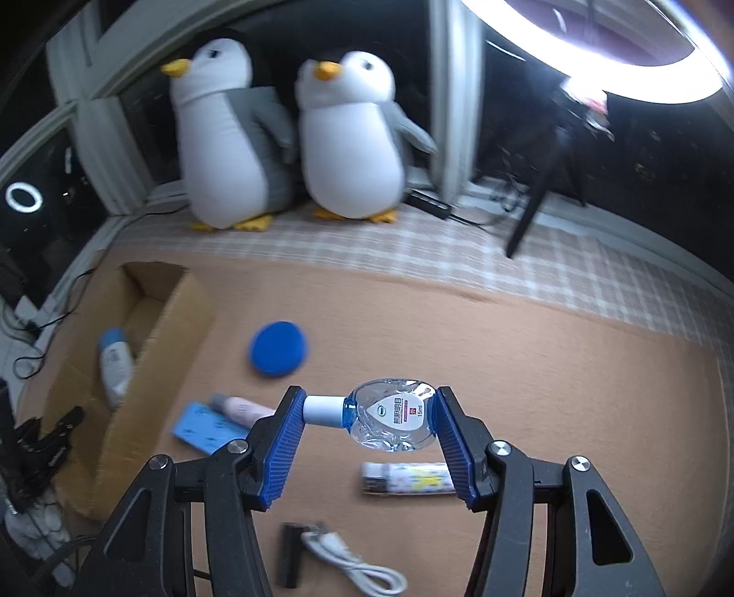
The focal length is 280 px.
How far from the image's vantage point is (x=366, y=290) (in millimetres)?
274

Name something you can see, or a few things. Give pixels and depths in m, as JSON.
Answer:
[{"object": "flat light-blue card", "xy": [206, 427], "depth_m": 0.196}, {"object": "tan counter", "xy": [551, 368], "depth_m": 0.212}, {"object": "round blue disc", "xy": [278, 348], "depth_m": 0.231}, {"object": "white cap", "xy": [324, 411], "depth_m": 0.101}, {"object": "white cylindrical tube", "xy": [404, 479], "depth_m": 0.168}]

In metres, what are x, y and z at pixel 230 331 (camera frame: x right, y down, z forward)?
(-0.139, 0.012, 0.261)

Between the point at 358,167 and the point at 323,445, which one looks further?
the point at 358,167

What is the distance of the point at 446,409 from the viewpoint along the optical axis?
9.8cm

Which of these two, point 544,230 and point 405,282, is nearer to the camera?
point 405,282

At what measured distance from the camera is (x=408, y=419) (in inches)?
4.04

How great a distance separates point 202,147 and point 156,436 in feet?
1.077

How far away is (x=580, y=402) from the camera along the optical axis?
19.0 centimetres

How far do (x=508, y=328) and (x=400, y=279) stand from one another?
0.376ft

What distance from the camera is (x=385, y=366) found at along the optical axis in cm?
22.8

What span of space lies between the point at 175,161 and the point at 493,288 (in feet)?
2.184

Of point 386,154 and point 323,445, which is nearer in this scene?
point 323,445

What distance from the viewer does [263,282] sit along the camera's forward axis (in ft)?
0.962

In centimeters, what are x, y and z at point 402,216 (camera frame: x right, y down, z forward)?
(4.2, -13.0, 34.1)

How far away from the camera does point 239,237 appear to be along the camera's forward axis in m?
0.350

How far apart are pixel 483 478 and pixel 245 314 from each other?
26.4 cm

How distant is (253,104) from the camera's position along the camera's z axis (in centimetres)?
24.4
